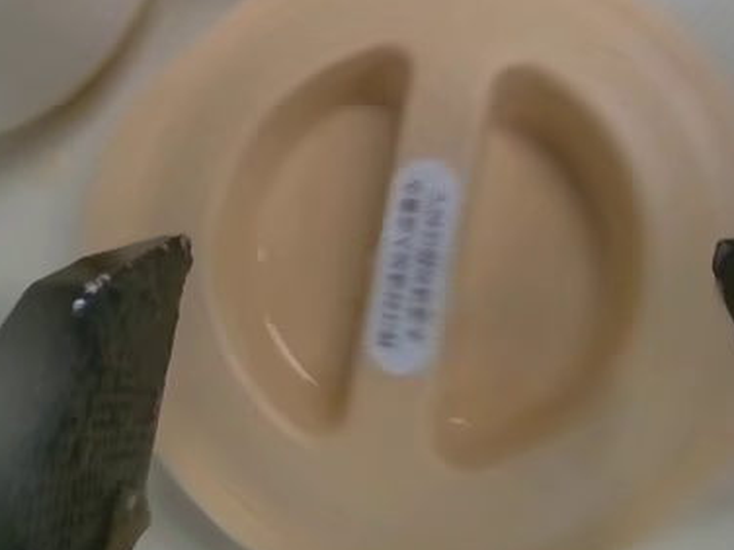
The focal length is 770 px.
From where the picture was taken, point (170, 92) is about 6.3 in away.
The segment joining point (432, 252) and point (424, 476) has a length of 1.6 in.
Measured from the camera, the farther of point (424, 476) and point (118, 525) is point (424, 476).
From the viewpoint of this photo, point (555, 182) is 5.6 in away.
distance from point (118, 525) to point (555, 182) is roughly 3.9 in
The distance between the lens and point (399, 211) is 5.6 in.
